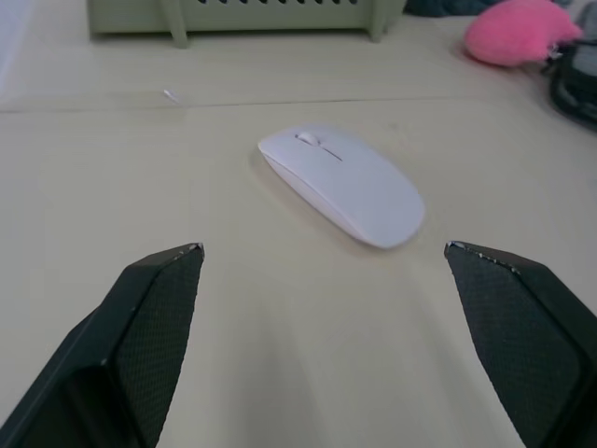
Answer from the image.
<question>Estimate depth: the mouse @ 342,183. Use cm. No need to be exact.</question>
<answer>It's 23 centimetres away.</answer>
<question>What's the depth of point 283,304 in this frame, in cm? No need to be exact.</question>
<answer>The depth is 17 centimetres.</answer>
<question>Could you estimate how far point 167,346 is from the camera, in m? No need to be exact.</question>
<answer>Point 167,346 sits about 0.07 metres away.</answer>
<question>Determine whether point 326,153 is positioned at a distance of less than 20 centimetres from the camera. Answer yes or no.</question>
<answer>no</answer>
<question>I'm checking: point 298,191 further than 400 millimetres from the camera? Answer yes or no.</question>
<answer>no</answer>
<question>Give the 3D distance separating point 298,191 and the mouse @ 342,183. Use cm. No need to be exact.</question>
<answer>They're about 3 centimetres apart.</answer>
